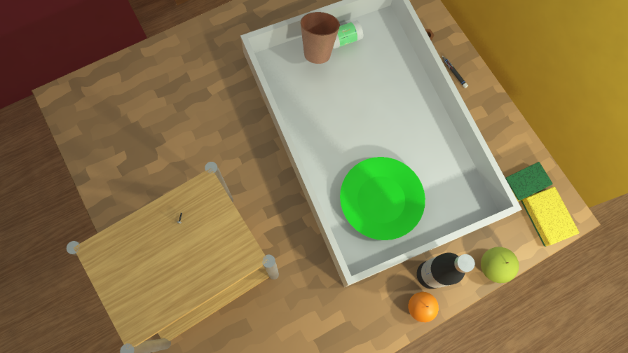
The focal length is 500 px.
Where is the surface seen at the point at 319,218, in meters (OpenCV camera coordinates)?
(0.011, 0.085, 1.033)

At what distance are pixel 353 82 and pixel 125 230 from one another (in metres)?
0.629

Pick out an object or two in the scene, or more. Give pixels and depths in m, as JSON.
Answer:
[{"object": "pen", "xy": [455, 72], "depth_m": 1.210}, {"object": "sponge", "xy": [549, 216], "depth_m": 1.100}, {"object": "cup", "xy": [319, 43], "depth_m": 1.099}]

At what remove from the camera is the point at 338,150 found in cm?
115.1

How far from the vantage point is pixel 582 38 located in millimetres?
1357

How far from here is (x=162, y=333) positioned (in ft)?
3.327

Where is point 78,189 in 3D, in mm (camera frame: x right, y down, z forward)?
(-515, 28, 1103)

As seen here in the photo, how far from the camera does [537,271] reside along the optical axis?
74.11 inches

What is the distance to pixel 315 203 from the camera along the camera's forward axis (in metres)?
1.040

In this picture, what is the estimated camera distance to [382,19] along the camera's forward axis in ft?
4.101

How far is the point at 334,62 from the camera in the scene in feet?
3.974

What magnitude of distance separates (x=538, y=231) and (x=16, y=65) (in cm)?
178.2

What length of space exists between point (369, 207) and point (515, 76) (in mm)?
899

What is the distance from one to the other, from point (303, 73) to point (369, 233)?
0.411 m

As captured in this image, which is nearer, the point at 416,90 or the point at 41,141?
the point at 416,90

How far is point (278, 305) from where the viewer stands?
41.50 inches

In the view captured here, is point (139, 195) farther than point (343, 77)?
No
